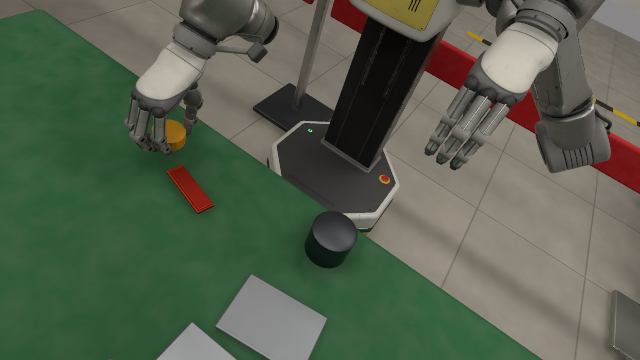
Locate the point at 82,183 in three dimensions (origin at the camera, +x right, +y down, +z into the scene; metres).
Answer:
(-0.366, 0.005, 0.586)

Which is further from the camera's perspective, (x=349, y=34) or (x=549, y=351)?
(x=349, y=34)

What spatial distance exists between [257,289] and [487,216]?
173.4cm

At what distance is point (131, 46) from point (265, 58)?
76.1cm

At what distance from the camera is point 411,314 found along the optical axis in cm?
58.3

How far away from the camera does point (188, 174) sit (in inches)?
24.85

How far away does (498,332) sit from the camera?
0.601 metres

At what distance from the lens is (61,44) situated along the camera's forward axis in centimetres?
77.0

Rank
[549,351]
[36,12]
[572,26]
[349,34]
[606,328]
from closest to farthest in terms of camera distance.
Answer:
[572,26] → [36,12] → [549,351] → [606,328] → [349,34]

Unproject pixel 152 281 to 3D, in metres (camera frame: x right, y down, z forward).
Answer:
(-0.229, 0.139, 0.519)

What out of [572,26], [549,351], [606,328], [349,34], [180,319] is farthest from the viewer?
[349,34]

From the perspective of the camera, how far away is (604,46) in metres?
4.052

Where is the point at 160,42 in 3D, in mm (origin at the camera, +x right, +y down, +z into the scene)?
(-935, -806, 2228)

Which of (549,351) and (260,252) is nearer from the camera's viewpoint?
(260,252)

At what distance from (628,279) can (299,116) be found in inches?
74.82

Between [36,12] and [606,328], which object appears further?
[606,328]

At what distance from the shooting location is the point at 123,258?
529 mm

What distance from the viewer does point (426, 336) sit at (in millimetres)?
566

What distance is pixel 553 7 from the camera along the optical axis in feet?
1.396

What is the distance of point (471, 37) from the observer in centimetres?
335.6

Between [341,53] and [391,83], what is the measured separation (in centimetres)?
145.6

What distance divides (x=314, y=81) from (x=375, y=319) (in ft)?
6.491

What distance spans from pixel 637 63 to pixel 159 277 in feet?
16.815
